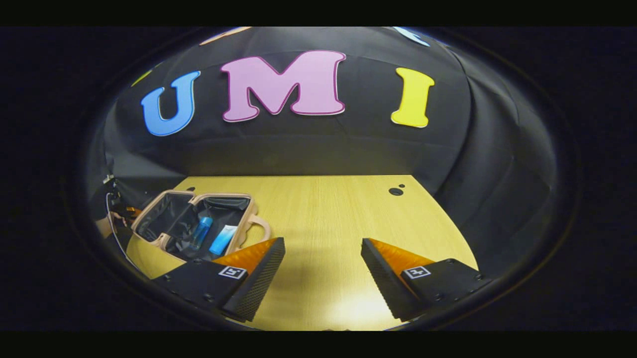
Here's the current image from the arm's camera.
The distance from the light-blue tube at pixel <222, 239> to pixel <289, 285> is 21 cm.
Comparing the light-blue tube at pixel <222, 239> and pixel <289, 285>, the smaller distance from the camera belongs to pixel <289, 285>.
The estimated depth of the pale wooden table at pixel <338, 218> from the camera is 41 cm.
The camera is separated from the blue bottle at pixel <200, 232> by 30 cm.
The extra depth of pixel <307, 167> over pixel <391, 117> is 17 cm.
